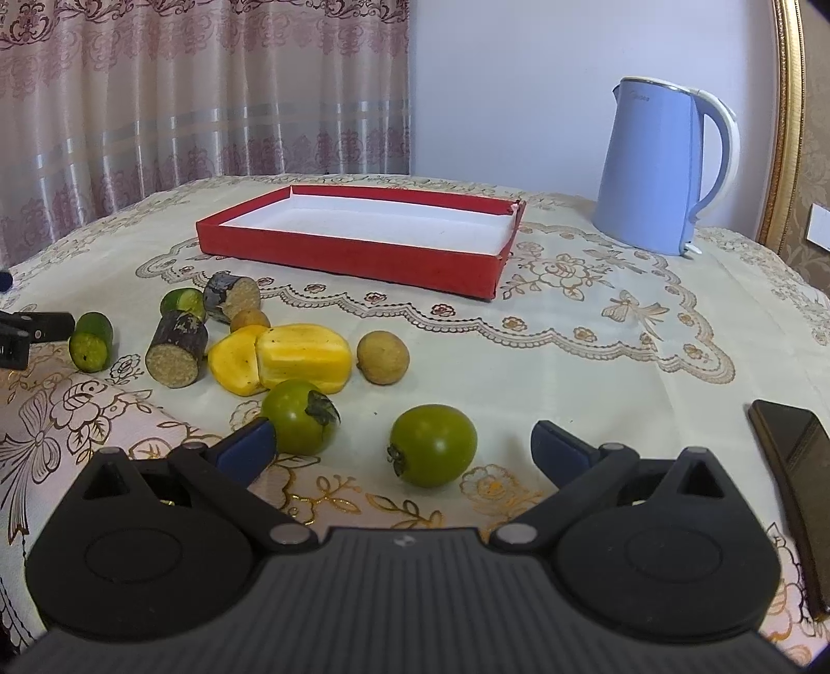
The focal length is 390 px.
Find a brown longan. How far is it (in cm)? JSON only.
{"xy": [382, 357], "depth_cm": 19.9}
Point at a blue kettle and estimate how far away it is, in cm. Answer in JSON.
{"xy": [663, 166], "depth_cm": 37.2}
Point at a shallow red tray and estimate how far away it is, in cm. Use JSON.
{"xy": [362, 253], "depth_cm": 30.0}
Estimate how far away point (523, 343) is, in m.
0.246
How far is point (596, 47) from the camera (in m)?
0.782
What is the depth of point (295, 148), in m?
1.074
